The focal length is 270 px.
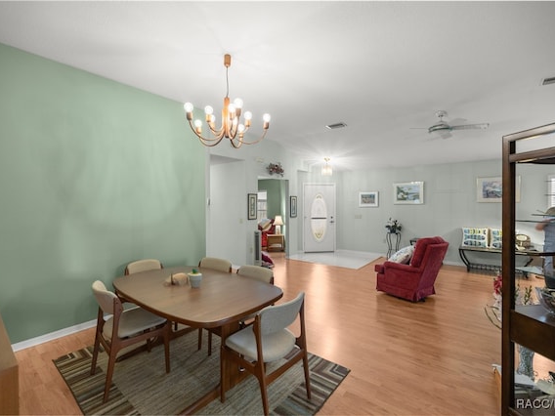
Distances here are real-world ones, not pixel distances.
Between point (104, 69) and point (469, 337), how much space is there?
15.4 ft

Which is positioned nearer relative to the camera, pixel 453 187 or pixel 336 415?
pixel 336 415

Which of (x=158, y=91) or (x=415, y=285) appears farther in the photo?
(x=415, y=285)

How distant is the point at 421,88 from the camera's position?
2.98 metres

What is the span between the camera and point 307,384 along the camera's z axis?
191 centimetres

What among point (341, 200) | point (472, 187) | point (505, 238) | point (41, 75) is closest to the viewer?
point (505, 238)

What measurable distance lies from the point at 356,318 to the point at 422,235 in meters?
4.91

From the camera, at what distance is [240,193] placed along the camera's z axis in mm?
5258

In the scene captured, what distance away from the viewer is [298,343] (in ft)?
6.38

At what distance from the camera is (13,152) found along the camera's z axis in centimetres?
237

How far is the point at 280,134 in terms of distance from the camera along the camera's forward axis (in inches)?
198

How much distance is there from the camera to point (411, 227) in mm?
7356

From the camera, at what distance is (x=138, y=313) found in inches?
89.0

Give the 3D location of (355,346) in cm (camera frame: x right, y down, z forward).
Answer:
(76, 135, 265)

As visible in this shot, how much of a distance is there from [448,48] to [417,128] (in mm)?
2151

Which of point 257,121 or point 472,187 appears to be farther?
point 472,187

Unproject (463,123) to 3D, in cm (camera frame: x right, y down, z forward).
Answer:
(279, -127, 408)

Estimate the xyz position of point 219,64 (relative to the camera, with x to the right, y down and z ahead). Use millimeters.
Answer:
(-561, -1377, 2606)

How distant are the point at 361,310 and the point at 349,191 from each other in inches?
205

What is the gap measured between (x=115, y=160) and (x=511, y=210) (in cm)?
356

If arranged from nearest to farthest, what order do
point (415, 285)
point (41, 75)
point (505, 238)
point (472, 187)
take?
1. point (505, 238)
2. point (41, 75)
3. point (415, 285)
4. point (472, 187)

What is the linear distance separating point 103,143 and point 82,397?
7.65 feet

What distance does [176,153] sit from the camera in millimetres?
3587
